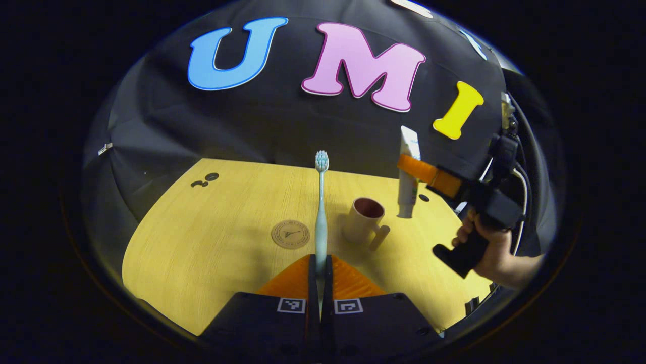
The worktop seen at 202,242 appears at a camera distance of 0.277 m.
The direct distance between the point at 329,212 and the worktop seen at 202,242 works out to 0.351 m.
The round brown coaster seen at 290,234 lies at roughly 0.364 m from the camera.
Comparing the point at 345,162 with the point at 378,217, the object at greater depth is the point at 345,162.
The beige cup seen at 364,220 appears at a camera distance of 0.320 m.
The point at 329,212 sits 0.452 m from the camera.
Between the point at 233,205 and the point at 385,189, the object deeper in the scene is the point at 385,189.
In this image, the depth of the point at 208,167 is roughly 0.529 m.
